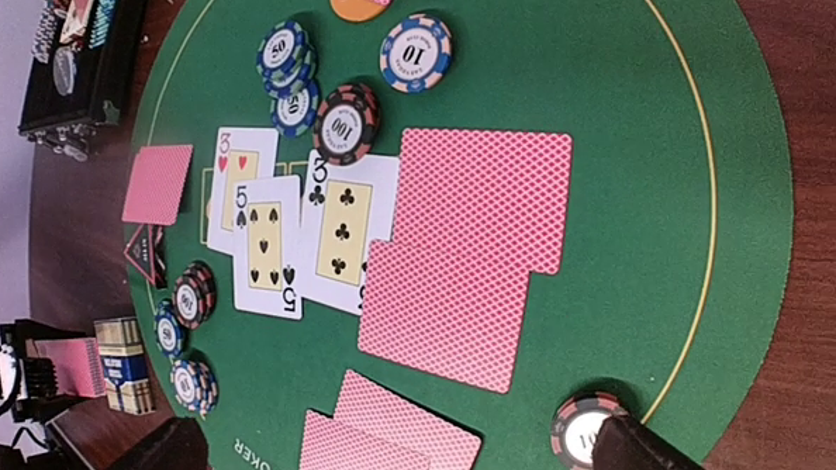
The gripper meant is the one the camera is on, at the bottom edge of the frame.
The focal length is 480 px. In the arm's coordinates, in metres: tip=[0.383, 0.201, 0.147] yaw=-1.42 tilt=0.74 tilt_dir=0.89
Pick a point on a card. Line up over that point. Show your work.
Card: pixel (268, 213)
Spot straight below the gripper: (553, 342)
Offset right in the image ≈ -0.174 m
Offset up in the image ≈ 0.070 m
Image right, in the arm's axes = (cos(yaw), sin(yaw)) = (cos(-1.42), sin(-1.42)) = (0.150, -0.989)
Image up, in the arm's axes = (-sin(yaw), cos(yaw)) = (0.989, 0.150)
Move = offset right * image right + offset up * image up = -0.174 * (0.150, -0.989) + 0.070 * (0.989, 0.150) = (0.043, 0.183) m
Target = tip + move = (0.383, 0.201) + (0.043, 0.183) = (0.426, 0.384) m
Distance to move = sqrt(0.043^2 + 0.183^2) = 0.188 m
Lined up to begin with (within 0.02 m)? 0.188 >= 0.02, so no
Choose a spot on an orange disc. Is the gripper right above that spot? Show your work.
Orange disc: pixel (349, 6)
Spot straight below the gripper: (553, 342)
Offset right in the image ≈ -0.104 m
Offset up in the image ≈ 0.188 m
Image right, in the arm's axes = (cos(yaw), sin(yaw)) = (cos(-1.42), sin(-1.42)) = (0.150, -0.989)
Image up, in the arm's axes = (-sin(yaw), cos(yaw)) = (0.989, 0.150)
Move = offset right * image right + offset up * image up = -0.104 * (0.150, -0.989) + 0.188 * (0.989, 0.150) = (0.170, 0.131) m
Target = tip + move = (0.383, 0.201) + (0.170, 0.131) = (0.553, 0.332) m
Distance to move = sqrt(0.170^2 + 0.131^2) = 0.215 m
Lined up (within 0.02 m)? 0.215 >= 0.02, so no
